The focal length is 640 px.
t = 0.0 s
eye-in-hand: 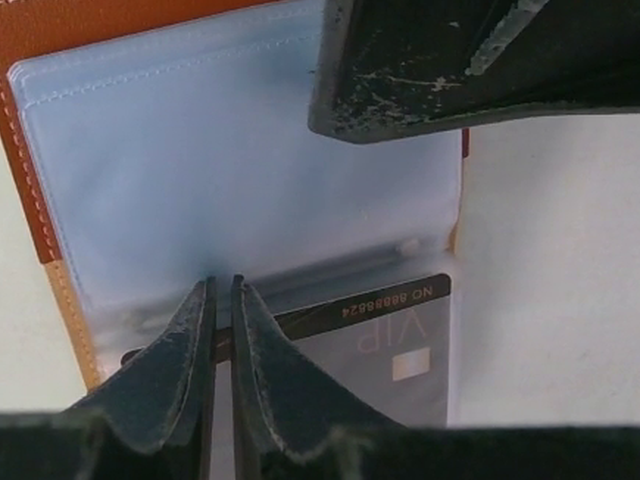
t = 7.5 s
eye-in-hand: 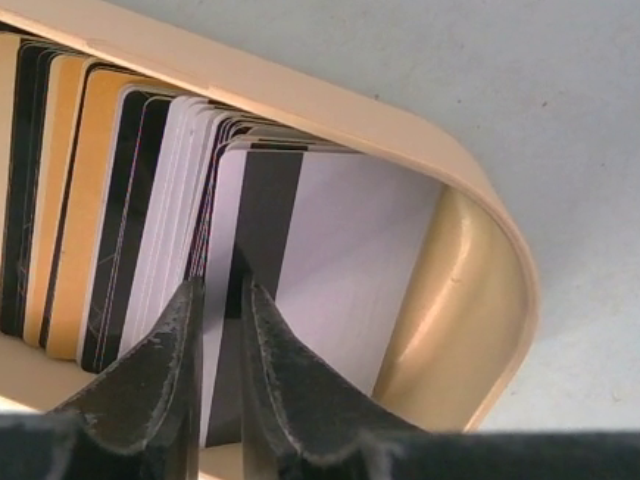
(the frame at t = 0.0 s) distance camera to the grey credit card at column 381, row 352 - 17.1 centimeters.
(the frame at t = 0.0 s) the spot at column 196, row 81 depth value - 12.5 centimeters.
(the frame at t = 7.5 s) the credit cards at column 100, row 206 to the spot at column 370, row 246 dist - 6.6 centimeters.
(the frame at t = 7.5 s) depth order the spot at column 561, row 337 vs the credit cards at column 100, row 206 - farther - The spot at column 561, row 337.
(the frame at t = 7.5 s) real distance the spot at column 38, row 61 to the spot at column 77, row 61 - 0.9 centimeters.
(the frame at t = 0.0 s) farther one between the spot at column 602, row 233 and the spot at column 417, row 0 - The spot at column 602, row 233.
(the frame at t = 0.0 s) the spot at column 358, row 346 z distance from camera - 16.6 centimeters.
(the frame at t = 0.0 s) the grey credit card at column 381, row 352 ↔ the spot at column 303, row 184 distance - 5.2 centimeters.
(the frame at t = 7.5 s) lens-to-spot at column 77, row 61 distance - 13.5 centimeters.
